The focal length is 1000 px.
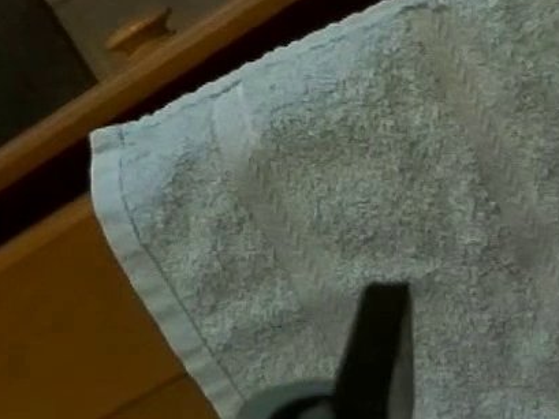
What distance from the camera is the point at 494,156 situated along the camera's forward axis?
1.322 feet

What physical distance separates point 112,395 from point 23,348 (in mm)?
43

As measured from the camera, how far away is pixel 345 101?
15.91 inches

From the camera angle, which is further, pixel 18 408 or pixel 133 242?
pixel 18 408

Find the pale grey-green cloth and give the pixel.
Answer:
(464, 178)

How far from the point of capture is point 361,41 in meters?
0.398

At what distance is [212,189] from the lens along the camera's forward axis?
430mm

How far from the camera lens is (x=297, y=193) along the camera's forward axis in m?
0.424

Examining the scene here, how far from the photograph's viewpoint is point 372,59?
1.302ft

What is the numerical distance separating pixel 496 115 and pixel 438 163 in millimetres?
31

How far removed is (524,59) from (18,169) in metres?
0.303

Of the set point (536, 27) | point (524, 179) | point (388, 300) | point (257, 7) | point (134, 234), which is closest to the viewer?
point (388, 300)

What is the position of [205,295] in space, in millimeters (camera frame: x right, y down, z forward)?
(-30, 37, 448)

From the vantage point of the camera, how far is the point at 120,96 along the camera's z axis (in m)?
0.551

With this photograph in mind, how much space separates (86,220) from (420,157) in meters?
0.146

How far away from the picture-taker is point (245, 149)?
0.421 m

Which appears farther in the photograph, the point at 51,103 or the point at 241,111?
the point at 51,103

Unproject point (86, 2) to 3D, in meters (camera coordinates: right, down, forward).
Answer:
(-0.238, -0.266, 1.360)
